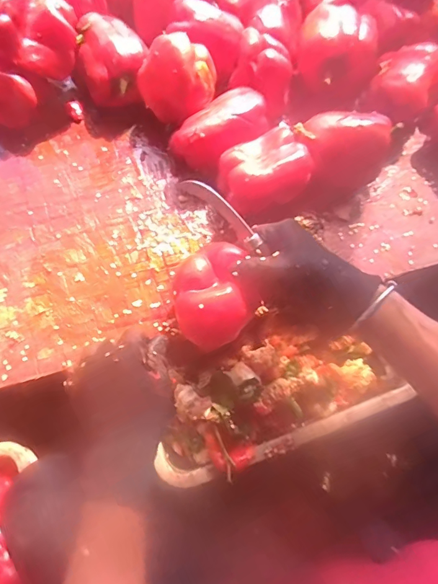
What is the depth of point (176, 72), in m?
0.474
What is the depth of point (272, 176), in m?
0.450
